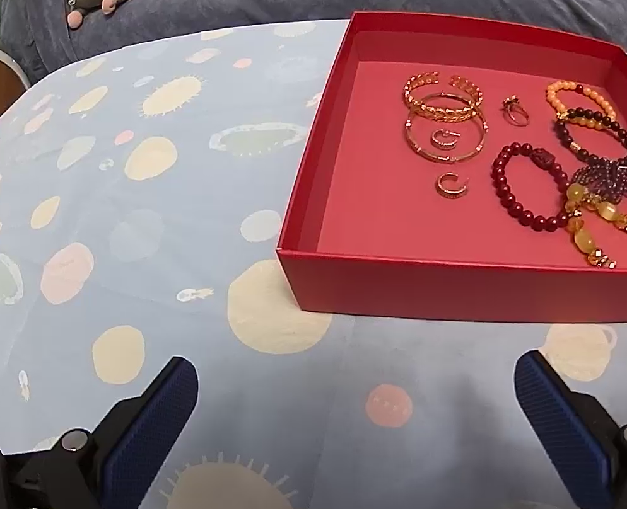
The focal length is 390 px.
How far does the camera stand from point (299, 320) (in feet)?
0.593

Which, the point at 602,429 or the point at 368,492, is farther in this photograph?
the point at 368,492

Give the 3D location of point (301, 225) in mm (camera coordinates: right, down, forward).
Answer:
(-5, -13, 171)

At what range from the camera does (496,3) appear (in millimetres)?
615

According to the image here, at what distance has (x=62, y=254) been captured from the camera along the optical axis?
0.756 ft

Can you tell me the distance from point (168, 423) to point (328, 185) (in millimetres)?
162

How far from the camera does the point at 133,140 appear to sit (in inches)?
11.55

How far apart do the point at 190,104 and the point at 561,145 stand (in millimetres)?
299

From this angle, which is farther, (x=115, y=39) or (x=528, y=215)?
(x=115, y=39)

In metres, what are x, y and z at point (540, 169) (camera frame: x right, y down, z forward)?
(0.143, -0.054, 0.212)

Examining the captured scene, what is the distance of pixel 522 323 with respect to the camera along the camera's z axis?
0.160 metres

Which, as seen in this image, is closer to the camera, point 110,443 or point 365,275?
point 110,443

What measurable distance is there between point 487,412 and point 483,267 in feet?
0.212

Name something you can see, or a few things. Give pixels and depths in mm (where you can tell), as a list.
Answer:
- planet-print cloth [101,186]: 264 mm
- orange bead bracelet [580,101]
- yellow stone strand [615,237]
- gold bangles [445,120]
- red box [511,290]: 139 mm
- gold ring [515,111]

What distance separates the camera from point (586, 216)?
0.614ft

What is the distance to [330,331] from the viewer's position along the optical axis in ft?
0.574

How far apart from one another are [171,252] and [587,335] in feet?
0.743

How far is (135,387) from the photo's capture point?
17.1 cm
